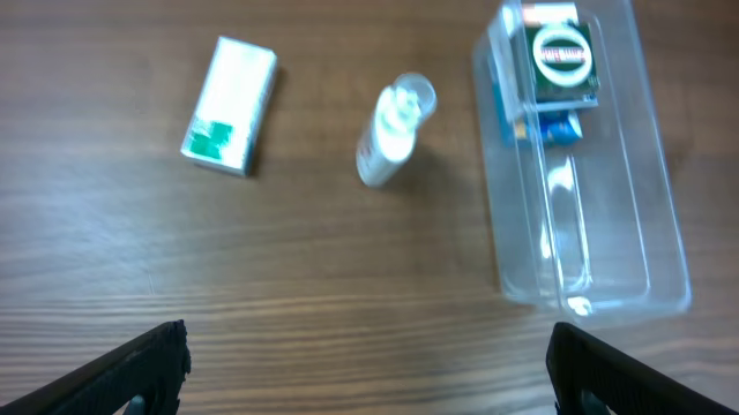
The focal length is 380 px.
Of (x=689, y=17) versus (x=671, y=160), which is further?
(x=689, y=17)

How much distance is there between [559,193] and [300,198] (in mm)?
287

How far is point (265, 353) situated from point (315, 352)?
0.044m

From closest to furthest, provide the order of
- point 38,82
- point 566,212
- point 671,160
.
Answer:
point 38,82, point 566,212, point 671,160

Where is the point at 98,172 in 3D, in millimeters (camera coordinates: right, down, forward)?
(-237, -32, 324)

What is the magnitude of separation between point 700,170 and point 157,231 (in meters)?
0.629

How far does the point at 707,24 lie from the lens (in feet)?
1.727

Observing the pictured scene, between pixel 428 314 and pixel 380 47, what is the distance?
11.25 inches

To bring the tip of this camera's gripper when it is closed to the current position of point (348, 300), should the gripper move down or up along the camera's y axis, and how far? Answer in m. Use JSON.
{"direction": "down", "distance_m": 0.052}

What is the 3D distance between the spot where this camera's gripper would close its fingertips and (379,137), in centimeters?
20.7

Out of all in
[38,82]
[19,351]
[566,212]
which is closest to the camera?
[19,351]

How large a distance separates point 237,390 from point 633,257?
1.263 ft

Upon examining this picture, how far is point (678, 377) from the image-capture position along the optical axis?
0.410 metres

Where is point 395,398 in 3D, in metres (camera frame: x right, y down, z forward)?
(0.023, 0.174, 0.342)

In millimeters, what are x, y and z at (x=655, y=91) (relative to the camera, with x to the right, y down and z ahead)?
(371, -153, 482)

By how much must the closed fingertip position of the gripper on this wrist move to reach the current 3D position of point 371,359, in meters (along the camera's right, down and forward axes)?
(0.002, 0.105, 0.249)

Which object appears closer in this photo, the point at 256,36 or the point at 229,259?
the point at 229,259

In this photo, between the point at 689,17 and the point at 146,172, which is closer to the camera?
the point at 146,172

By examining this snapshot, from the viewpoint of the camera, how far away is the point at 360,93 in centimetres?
39.2

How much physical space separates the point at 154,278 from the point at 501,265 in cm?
32.8

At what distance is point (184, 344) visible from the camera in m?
0.095

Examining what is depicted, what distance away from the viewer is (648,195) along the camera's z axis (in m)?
0.347

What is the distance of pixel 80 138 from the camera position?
326mm

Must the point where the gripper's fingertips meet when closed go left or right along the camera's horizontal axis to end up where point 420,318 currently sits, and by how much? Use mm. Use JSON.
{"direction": "right", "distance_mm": 50}

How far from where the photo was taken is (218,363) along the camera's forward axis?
0.316 m

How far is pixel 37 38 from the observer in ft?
1.100

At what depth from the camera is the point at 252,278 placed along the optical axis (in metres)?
0.335
